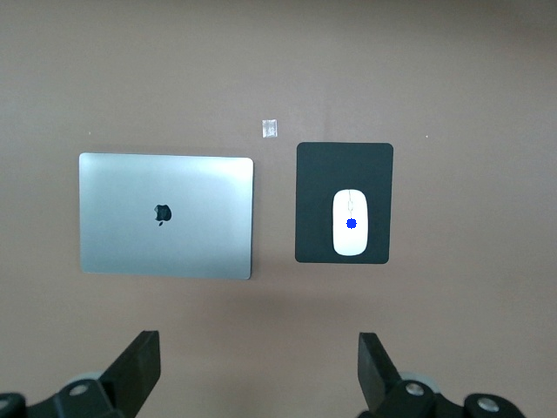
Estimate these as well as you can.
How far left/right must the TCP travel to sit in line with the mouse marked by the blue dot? Right: 0.128 meters
